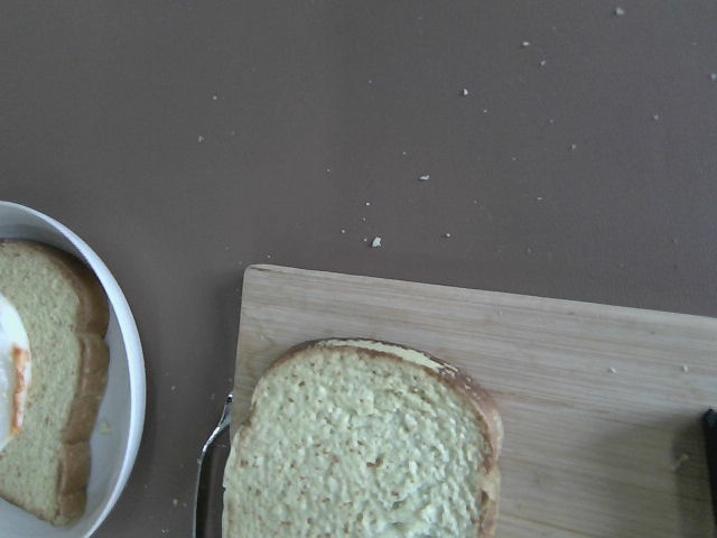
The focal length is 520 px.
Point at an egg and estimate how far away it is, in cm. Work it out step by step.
Location: (16, 367)
Edge pixels: (15, 309), (15, 436)
Span in the image = 436 - 309 = 127 px
True span ≈ 6.7 cm
Depth = focal length × true span / span in the image = 520 × 6.7 / 127 = 27.4 cm
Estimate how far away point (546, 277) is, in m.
0.219
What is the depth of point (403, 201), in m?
0.238
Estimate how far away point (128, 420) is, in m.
0.268
